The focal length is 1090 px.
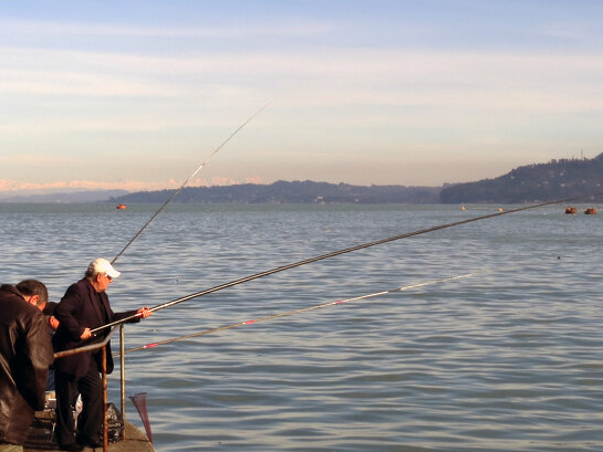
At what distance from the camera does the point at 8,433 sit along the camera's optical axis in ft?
19.2

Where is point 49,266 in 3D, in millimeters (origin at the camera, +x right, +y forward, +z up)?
(-10482, 45122, -1707)

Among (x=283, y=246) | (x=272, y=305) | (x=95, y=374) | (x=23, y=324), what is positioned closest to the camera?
(x=23, y=324)

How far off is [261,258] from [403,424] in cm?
3923

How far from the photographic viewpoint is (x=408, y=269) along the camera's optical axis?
148 feet

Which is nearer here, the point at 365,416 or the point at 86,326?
the point at 86,326

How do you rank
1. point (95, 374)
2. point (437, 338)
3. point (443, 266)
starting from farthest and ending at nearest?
point (443, 266) > point (437, 338) > point (95, 374)

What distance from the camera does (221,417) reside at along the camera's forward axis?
14009 mm

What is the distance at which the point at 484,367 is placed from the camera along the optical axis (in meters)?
18.4

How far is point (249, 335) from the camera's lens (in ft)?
71.9

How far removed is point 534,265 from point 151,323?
93.3 ft

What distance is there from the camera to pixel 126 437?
9.04 meters

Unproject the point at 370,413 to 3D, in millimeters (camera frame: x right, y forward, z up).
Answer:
(887, 14278, -2442)

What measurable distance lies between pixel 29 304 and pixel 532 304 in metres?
24.9

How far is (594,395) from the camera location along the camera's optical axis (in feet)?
52.2

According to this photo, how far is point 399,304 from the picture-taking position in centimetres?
2909

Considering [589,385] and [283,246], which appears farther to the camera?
[283,246]

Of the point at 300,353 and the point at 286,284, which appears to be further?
the point at 286,284

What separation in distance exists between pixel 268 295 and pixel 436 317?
6900 mm

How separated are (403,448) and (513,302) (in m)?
18.6

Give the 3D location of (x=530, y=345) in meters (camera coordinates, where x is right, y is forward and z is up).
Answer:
(4.38, 21.18, -2.29)

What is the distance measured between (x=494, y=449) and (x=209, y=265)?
32971 millimetres

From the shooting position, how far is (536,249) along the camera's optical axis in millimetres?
68319
